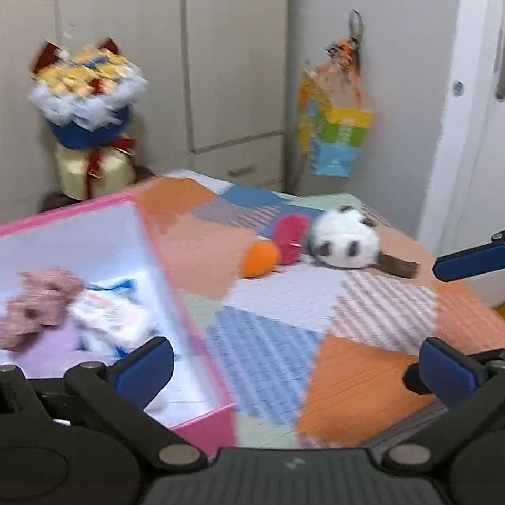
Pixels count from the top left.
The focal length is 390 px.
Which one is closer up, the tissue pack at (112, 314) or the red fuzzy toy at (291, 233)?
The tissue pack.
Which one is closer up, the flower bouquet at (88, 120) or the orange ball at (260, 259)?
The orange ball.
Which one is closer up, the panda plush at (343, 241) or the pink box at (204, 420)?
The pink box.
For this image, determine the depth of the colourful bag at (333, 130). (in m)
Around 0.908 m.
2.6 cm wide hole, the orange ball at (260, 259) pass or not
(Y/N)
N.
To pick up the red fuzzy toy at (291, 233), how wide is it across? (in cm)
Around 4.2 cm.
